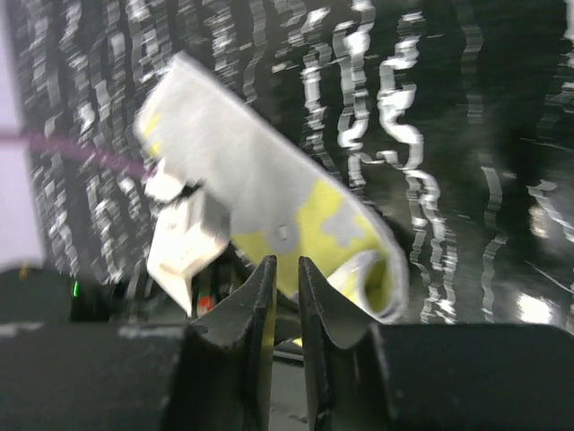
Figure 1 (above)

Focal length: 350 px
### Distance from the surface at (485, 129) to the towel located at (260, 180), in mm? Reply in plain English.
roughly 205 mm

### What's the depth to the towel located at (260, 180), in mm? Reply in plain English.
Its depth is about 360 mm.

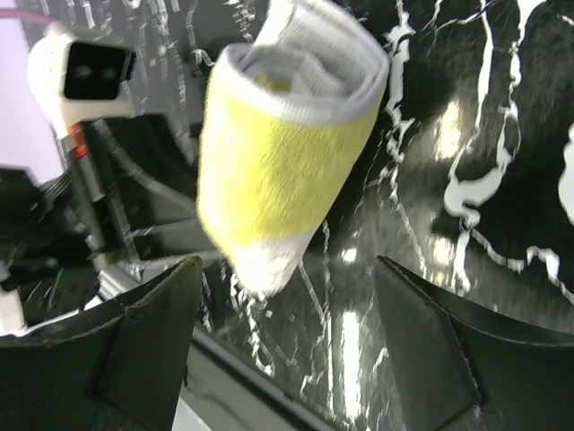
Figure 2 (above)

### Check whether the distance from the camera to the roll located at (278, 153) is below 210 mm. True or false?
True

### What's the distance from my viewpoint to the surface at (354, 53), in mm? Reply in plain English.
Estimated at 150 mm.

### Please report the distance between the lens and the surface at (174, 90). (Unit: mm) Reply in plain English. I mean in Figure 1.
Approximately 414 mm.

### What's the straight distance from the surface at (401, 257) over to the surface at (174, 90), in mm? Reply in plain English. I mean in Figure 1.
approx 319 mm

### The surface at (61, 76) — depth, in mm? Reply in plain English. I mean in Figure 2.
It's about 215 mm away.

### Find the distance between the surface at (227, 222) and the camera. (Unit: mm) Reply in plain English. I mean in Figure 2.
The camera is 164 mm from the surface at (227, 222).

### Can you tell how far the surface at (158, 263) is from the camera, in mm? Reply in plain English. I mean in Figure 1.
The surface at (158, 263) sits about 209 mm away.

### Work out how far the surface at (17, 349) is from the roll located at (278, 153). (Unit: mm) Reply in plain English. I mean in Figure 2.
Best guess: 99 mm.

